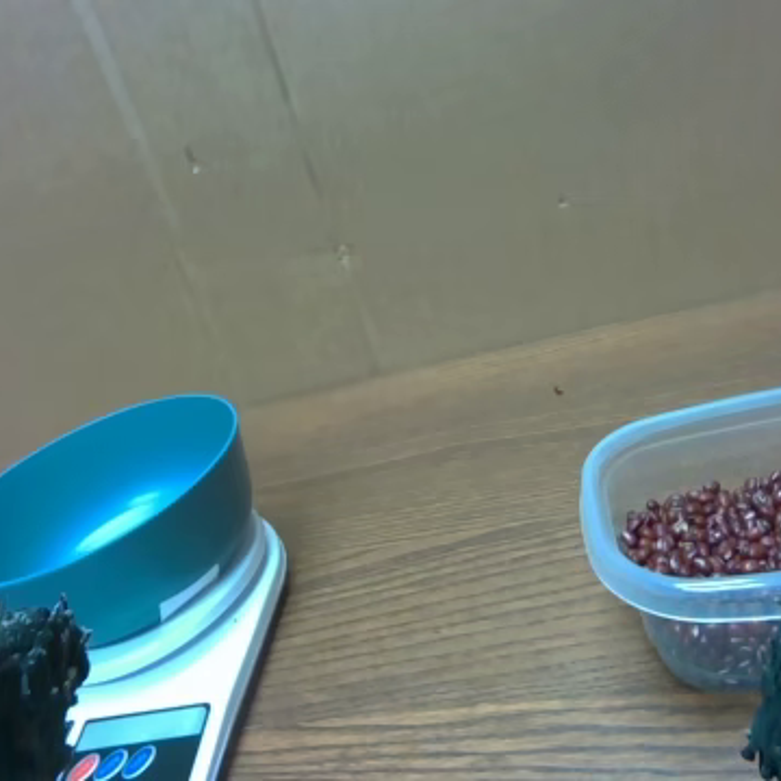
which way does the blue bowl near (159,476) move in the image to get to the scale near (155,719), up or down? down
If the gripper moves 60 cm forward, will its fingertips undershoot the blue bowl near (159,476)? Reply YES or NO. NO
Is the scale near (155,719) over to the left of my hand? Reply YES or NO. YES
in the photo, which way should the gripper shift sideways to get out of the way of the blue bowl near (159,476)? right
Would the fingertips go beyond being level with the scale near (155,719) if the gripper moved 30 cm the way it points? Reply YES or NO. YES
